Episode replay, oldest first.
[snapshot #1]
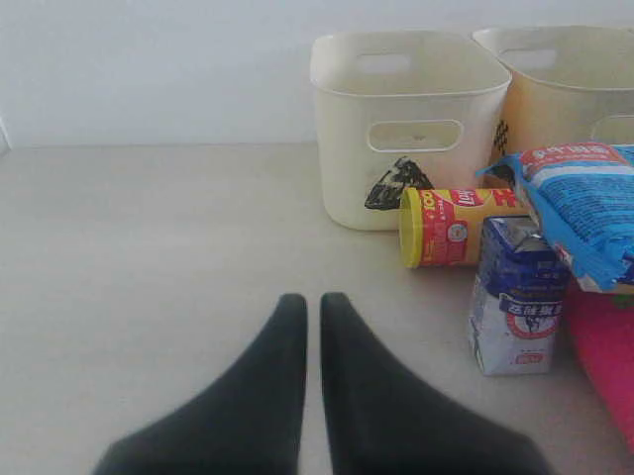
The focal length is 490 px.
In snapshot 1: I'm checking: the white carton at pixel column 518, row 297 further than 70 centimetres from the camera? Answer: No.
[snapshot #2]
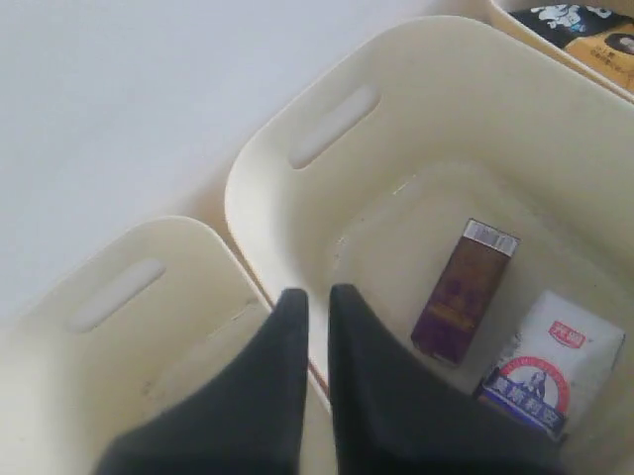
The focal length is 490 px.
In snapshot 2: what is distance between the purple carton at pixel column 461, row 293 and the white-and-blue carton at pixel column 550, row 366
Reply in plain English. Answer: The distance is about 7 centimetres.
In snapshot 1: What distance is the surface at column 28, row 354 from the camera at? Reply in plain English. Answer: Its depth is about 38 centimetres.
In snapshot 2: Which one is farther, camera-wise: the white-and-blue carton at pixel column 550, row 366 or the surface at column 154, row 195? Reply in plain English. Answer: Looks like the surface at column 154, row 195.
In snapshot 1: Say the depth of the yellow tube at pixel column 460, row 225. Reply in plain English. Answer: 40 centimetres, roughly.
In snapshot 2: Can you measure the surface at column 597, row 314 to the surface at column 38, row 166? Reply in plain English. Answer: Close to 32 centimetres.
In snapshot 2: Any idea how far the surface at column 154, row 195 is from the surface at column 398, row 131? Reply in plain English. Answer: Just about 17 centimetres.
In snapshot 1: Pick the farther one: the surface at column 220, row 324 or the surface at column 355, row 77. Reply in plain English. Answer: The surface at column 355, row 77, by depth.
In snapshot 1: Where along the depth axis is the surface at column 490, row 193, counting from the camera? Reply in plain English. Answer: 42 centimetres or so.
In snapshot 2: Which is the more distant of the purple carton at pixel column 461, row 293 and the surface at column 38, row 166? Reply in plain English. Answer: The purple carton at pixel column 461, row 293 is more distant.
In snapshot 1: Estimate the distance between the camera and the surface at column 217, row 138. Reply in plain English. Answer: 70 centimetres or so.
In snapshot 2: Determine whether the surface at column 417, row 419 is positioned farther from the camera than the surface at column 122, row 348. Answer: No.
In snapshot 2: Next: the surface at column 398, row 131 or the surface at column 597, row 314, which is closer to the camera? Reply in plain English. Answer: The surface at column 597, row 314 is nearer the lens.
